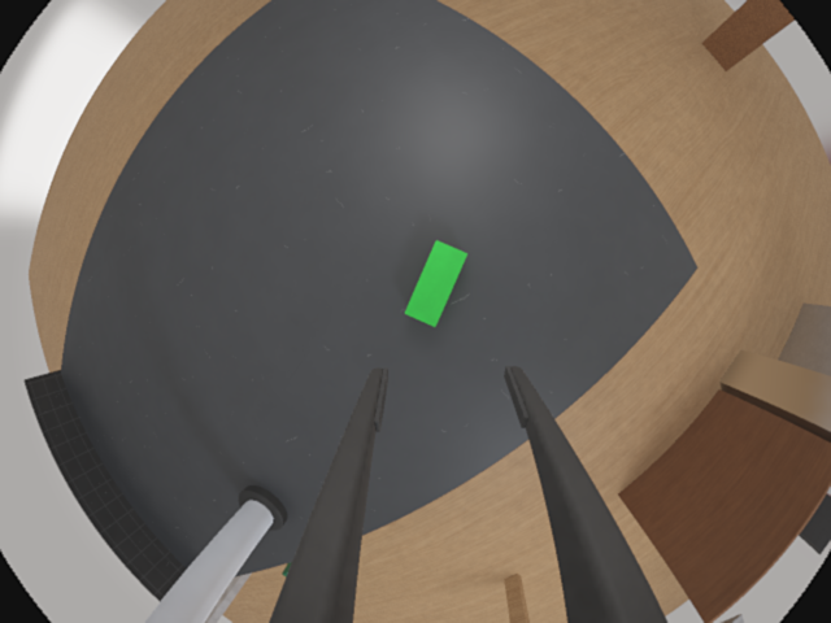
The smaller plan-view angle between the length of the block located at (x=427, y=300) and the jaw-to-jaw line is 66 deg.
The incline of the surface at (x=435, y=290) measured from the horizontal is 0 deg.
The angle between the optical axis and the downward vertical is 8 deg.
